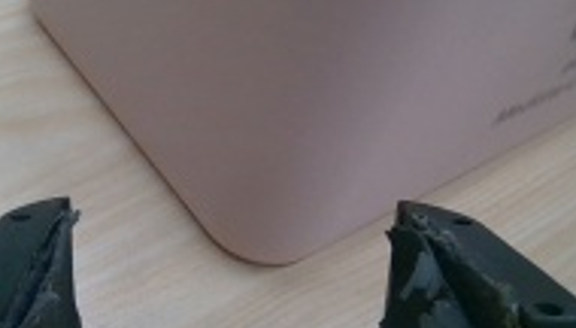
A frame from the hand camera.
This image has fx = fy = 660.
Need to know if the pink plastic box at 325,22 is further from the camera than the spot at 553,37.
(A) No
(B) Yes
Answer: (A) No
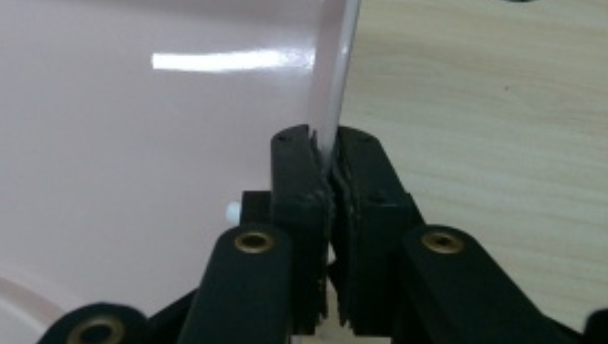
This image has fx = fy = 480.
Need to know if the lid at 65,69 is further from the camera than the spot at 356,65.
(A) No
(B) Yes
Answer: (A) No
